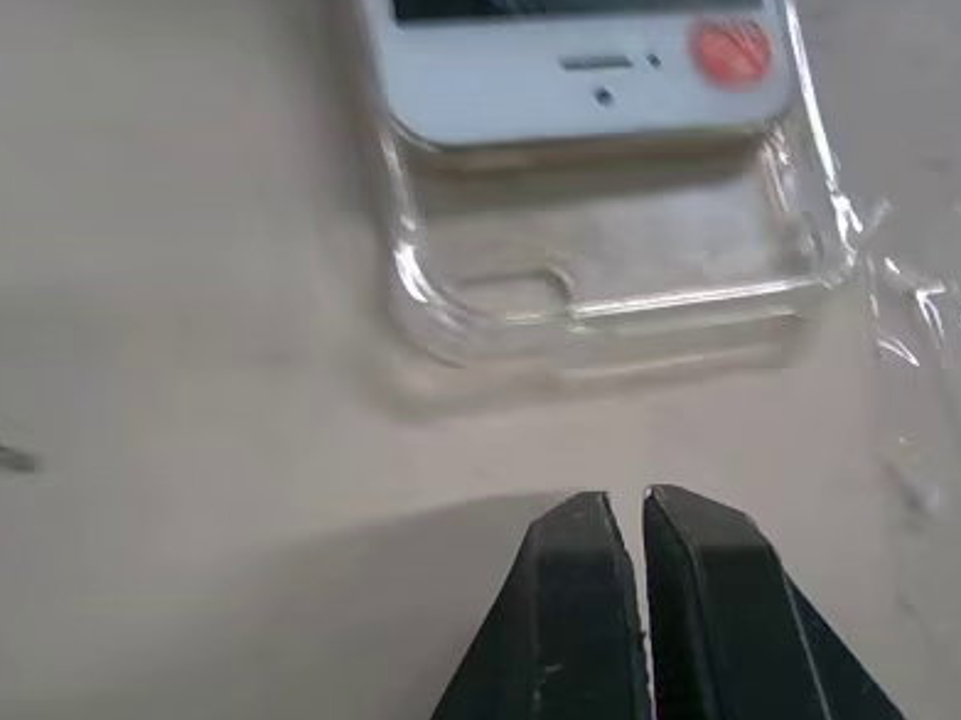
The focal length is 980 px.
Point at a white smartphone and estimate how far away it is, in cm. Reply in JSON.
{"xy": [527, 18], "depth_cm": 12.3}
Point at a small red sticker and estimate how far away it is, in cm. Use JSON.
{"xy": [728, 45], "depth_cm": 12.8}
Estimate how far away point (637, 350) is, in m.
0.120
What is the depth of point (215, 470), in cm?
10.6
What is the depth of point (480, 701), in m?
0.069
